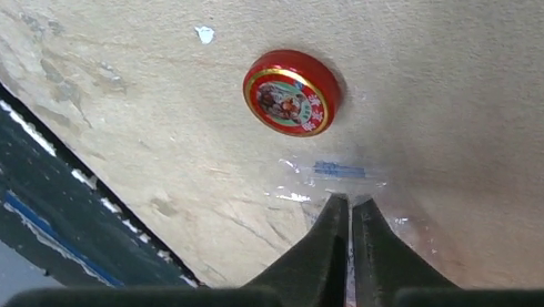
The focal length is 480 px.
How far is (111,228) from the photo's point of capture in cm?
25.1

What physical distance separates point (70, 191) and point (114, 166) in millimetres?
38

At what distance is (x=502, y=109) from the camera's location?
11.2cm

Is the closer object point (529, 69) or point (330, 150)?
point (529, 69)

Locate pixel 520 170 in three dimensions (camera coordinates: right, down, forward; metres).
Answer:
(0.068, 0.005, 0.124)

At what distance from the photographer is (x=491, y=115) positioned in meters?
0.12

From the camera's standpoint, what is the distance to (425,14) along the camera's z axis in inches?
3.99

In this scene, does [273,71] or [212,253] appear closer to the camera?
[273,71]

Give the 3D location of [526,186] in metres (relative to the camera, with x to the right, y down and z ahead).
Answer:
(0.073, 0.010, 0.128)

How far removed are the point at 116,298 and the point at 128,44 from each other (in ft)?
0.40

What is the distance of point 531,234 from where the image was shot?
14.3 centimetres

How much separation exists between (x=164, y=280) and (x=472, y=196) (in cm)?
19.5

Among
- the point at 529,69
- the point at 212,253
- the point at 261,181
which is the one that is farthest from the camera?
the point at 212,253

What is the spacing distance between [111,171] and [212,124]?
0.07 m

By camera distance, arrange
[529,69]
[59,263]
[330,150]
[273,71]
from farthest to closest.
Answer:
[59,263] → [330,150] → [273,71] → [529,69]

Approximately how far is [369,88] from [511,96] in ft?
0.12

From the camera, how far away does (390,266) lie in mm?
84

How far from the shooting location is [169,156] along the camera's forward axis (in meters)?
0.19

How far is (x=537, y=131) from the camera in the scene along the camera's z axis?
11.2cm

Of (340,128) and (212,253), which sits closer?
(340,128)

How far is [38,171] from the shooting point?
22.8 centimetres

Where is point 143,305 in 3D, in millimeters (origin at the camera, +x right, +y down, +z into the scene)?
(-9, 11, 36)

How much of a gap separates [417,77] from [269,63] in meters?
0.04
